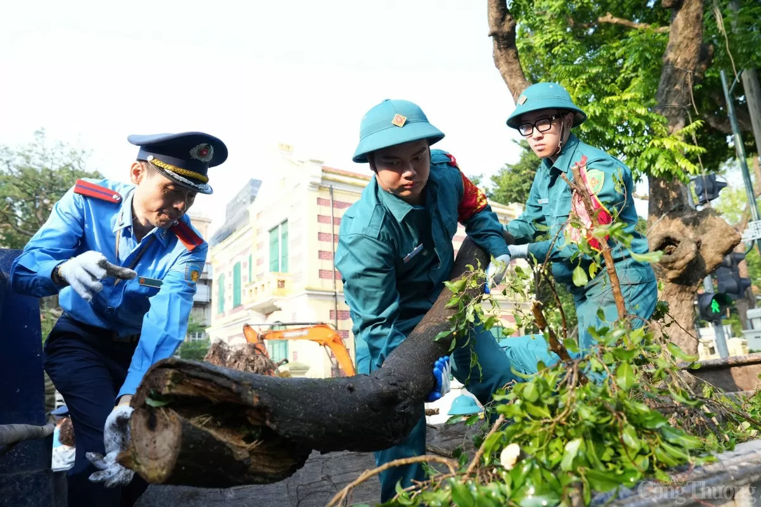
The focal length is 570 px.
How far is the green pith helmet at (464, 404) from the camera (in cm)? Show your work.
Edges: (448, 411), (481, 410)
Actual size ~ 31.0 cm
Apparent size = sqrt((481 - 448)**2 + (411 - 410)**2) = 33 px
Depth = focal length * actual size / apparent size = 570 * 31.0 / 33 = 535.5 cm
